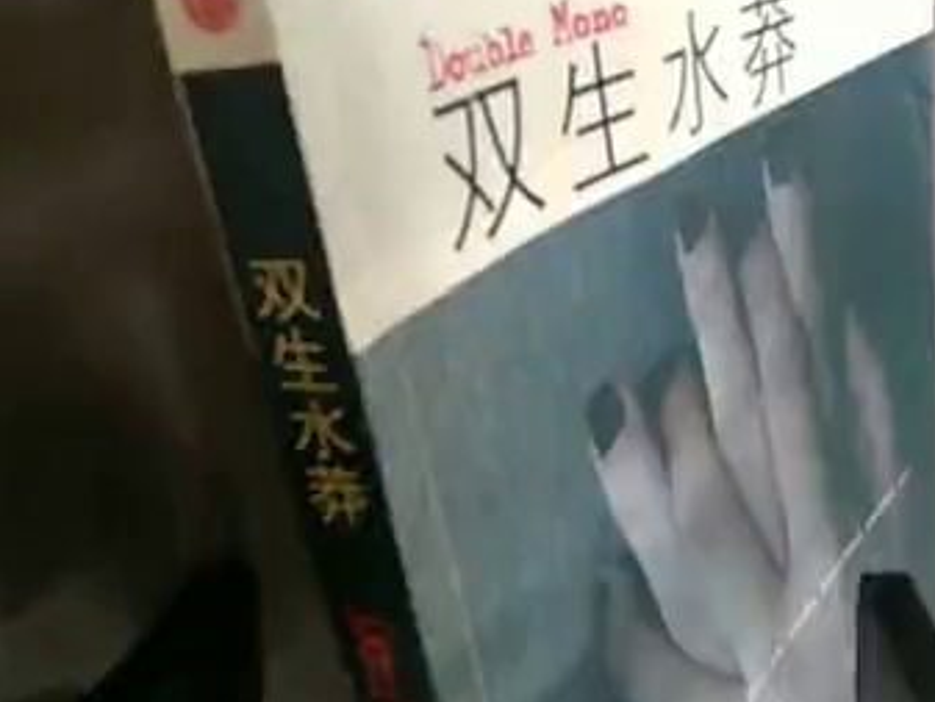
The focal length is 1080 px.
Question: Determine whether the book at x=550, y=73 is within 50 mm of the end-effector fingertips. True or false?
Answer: false

